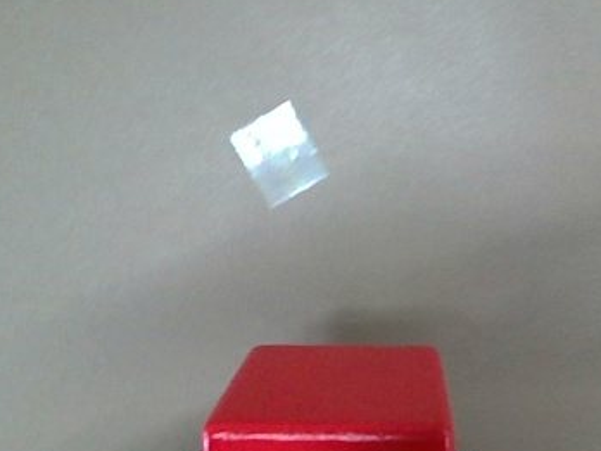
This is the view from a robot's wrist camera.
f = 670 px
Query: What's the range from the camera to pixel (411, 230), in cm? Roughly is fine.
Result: Approximately 24 cm.
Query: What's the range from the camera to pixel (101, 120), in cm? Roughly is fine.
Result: Approximately 24 cm.
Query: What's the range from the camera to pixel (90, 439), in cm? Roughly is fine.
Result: Approximately 25 cm.
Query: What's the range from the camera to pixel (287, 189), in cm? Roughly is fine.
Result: Approximately 24 cm.
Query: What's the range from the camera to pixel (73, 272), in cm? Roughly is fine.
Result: Approximately 25 cm.
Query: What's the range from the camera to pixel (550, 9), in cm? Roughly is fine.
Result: Approximately 23 cm.
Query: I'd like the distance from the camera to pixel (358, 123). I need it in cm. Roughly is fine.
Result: About 23 cm from the camera.
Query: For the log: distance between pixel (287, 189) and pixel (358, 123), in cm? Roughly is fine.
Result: Estimated: 3 cm.
